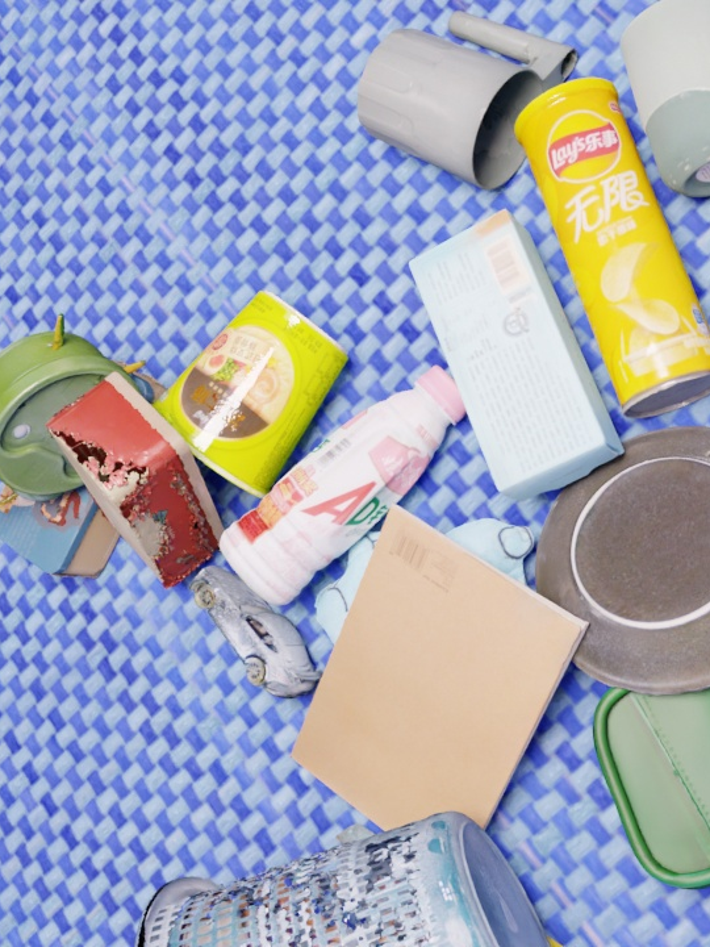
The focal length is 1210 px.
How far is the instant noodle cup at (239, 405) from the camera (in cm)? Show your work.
Edges: (313, 323), (199, 461)
Actual size ≈ 12.9 cm
Size in the image = √((313 - 199)² + (461 - 323)²) = 179 px
Depth = focal length · actual size / size in the image = 1210 · 12.9 / 179 = 87.2 cm
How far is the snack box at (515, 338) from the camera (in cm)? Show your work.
Edges: (458, 235), (567, 485)
Actual size ≈ 17.6 cm
Size in the image = √((567 - 458)² + (485 - 235)²) = 273 px
Depth = focal length · actual size / size in the image = 1210 · 17.6 / 273 = 78.0 cm
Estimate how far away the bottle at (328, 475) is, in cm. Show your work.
Edges: (241, 579), (456, 386)
Actual size ≈ 20.1 cm
Size in the image = √((456 - 241)² + (579 - 386)²) = 289 px
Depth = focal length · actual size / size in the image = 1210 · 20.1 / 289 = 84.2 cm
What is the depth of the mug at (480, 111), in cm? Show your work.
Edges: (358, 80), (524, 159)
Actual size ≈ 12.8 cm
Size in the image = √((524 - 358)² + (159 - 80)²) = 184 px
Depth = focal length · actual size / size in the image = 1210 · 12.8 / 184 = 84.2 cm
